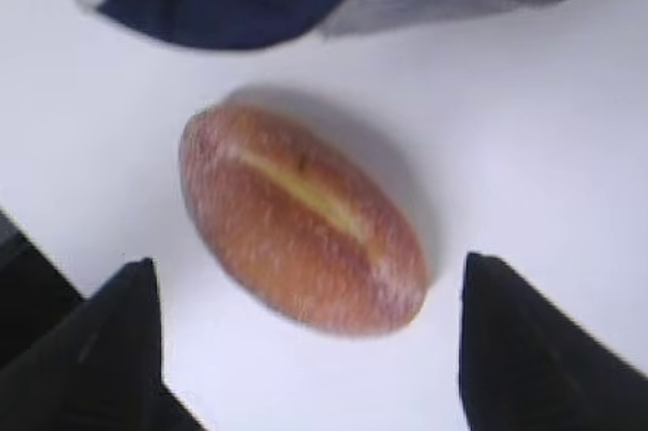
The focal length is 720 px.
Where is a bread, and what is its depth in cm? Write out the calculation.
Pixel: (291, 217)
Edge pixels: (183, 136), (416, 314)
Span in the image = √((416 - 183)² + (314 - 136)²) = 293 px
True span ≈ 11.5 cm
Depth = focal length × true span / span in the image = 720 × 11.5 / 293 = 28.3 cm
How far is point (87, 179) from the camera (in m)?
0.336
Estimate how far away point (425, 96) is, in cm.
30.2
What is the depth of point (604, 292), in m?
0.299
